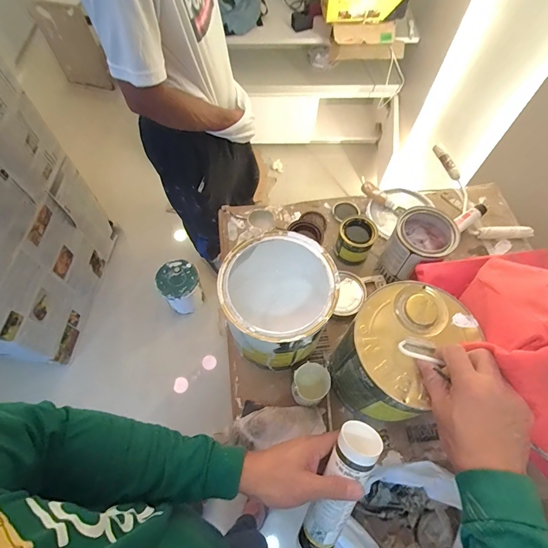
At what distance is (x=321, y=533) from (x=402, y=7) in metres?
1.713

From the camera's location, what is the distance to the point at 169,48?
0.672 metres

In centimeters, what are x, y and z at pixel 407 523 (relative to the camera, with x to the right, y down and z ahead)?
(33.3, 62.1, 85.8)

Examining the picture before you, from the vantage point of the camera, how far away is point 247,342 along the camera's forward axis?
1.599 feet

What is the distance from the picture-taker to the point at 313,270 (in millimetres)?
596

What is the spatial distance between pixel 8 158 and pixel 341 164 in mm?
1620

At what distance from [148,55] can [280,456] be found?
66.0 cm

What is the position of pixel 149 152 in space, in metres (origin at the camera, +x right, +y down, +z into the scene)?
(-0.331, -0.323, 0.917)

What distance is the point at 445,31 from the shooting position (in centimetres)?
157.2

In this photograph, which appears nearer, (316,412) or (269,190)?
(316,412)

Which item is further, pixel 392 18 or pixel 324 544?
pixel 392 18

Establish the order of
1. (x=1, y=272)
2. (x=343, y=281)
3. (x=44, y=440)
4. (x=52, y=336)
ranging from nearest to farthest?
1. (x=44, y=440)
2. (x=343, y=281)
3. (x=1, y=272)
4. (x=52, y=336)

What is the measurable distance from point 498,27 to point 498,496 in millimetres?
1343

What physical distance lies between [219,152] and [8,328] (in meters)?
0.850

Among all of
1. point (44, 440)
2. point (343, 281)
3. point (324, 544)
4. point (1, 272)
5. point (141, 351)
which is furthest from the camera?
point (141, 351)

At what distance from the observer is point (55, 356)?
53.41 inches

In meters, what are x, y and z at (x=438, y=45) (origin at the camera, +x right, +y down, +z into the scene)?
(0.774, -1.075, 1.623)

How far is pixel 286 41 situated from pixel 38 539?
1832 mm

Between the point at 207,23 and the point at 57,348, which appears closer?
the point at 207,23

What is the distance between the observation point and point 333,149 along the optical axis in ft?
6.675

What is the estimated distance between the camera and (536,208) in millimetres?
960

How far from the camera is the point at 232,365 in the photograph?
622 millimetres

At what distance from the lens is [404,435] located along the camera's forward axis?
57.9 cm
